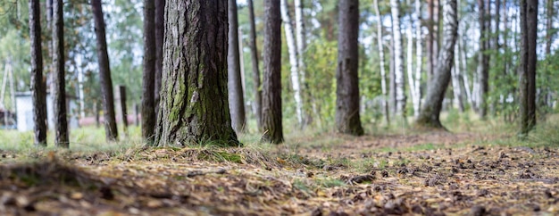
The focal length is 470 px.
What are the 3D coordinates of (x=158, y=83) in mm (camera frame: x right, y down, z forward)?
(-2044, -415, 8008)

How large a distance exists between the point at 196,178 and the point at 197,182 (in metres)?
0.11

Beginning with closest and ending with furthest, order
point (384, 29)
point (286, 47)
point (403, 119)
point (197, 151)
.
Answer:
point (197, 151), point (403, 119), point (286, 47), point (384, 29)

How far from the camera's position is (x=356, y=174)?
14.7ft

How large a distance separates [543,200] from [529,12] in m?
7.06

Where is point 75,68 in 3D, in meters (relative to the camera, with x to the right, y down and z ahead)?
(-6.30, -1.23, 14.64)

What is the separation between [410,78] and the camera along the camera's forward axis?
2430 centimetres

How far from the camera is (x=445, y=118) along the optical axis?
69.7ft

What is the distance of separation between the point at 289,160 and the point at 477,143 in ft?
16.9

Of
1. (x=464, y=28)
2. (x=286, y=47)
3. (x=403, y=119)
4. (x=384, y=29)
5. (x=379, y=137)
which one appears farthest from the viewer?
(x=464, y=28)

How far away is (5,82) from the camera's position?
35938 mm

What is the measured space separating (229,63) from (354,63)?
10.9 feet

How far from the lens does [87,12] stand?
48.5 ft

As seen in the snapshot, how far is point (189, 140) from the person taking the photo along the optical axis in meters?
4.82

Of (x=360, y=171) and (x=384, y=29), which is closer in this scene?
(x=360, y=171)

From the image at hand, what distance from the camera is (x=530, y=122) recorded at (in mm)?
9031

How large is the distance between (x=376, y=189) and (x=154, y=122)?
17.2 ft

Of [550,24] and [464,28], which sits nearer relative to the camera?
[550,24]

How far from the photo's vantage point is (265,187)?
336 centimetres

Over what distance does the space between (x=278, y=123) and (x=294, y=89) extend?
5014 millimetres

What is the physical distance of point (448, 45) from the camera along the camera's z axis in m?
14.5

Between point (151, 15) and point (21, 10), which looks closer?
point (151, 15)

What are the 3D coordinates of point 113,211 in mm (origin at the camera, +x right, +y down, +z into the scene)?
(-778, 489, 2227)
